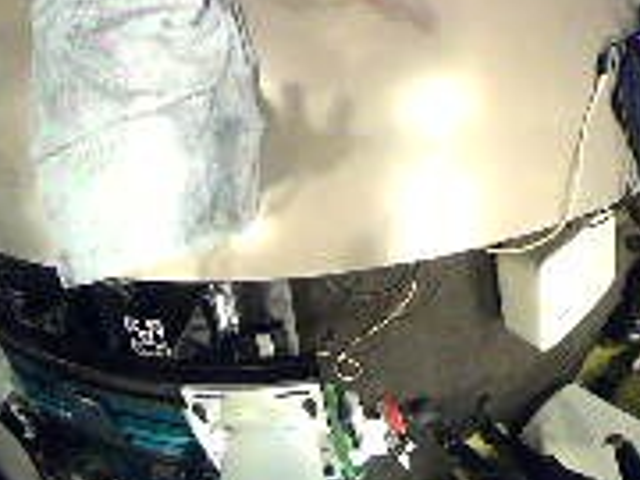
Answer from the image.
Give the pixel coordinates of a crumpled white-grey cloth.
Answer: (144, 80)
